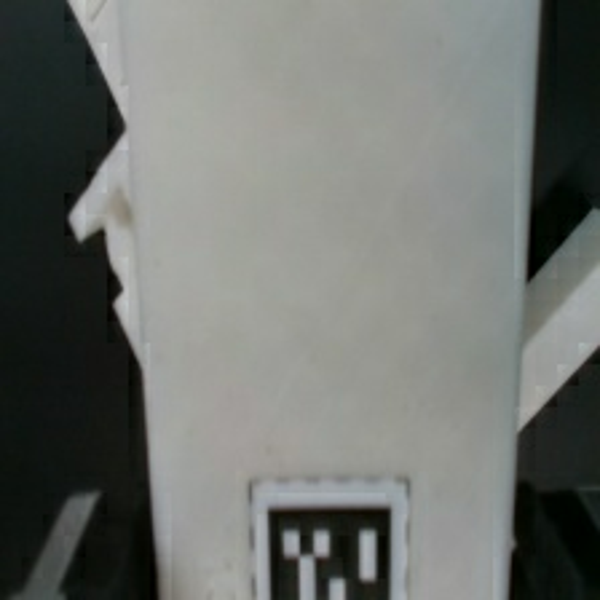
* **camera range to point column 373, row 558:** 7 cm.
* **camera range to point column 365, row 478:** 6 cm.
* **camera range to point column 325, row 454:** 6 cm.
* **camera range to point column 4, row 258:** 23 cm.
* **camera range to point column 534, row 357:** 20 cm.
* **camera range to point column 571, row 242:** 22 cm.
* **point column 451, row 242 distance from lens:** 6 cm.
